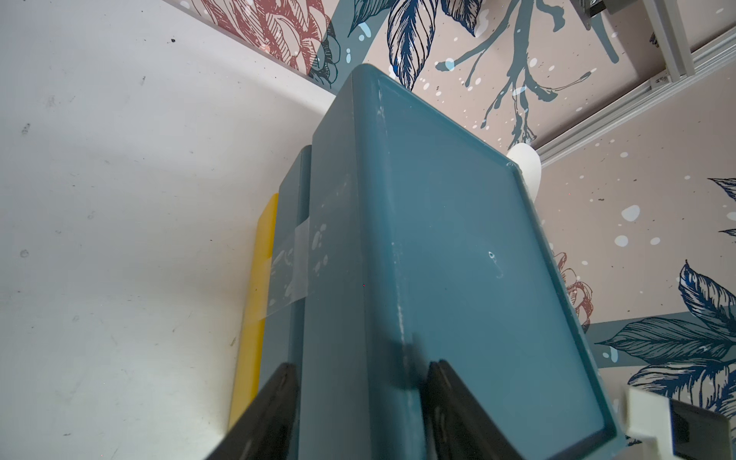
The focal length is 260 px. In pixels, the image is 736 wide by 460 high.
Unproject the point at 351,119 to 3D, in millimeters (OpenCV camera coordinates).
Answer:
(-7, -56, 145)

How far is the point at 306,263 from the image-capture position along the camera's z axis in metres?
0.15

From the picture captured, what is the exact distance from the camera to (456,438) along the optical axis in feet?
0.23

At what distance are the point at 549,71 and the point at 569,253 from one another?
1.366 ft

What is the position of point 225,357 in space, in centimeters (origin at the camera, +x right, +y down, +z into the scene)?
(-13.2, 11.9, 24.7)

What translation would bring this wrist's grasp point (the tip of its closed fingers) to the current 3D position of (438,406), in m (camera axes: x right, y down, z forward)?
(0.024, 0.004, -0.012)

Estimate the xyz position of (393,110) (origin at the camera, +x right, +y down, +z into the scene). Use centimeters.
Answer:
(1.8, -6.6, 15.8)

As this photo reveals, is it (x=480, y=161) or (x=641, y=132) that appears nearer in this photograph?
(x=480, y=161)

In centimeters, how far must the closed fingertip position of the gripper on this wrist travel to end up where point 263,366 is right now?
10.5

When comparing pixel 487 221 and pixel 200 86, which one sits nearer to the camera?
pixel 487 221

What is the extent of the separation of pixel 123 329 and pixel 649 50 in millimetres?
974

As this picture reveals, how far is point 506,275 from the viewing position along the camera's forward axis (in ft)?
0.54

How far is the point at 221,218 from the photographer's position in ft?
0.97

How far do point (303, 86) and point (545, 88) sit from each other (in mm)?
564

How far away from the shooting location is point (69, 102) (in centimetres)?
25.6

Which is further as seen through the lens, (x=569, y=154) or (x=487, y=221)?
(x=569, y=154)

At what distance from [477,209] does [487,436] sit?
13.5 centimetres

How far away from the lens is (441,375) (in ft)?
0.28

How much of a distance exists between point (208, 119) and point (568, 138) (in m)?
0.85

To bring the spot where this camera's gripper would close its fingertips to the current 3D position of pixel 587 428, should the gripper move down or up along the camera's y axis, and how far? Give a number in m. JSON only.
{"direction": "down", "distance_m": 0.061}

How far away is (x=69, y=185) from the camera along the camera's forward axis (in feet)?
0.76

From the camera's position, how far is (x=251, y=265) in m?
0.29

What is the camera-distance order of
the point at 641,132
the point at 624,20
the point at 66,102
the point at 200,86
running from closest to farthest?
the point at 66,102 < the point at 200,86 < the point at 624,20 < the point at 641,132

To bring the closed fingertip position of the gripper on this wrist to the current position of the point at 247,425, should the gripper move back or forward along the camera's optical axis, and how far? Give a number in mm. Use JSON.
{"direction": "back", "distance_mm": 30}

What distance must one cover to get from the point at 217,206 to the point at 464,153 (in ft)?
0.88

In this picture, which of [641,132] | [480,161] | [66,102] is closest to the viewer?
[480,161]

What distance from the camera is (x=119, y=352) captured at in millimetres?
209
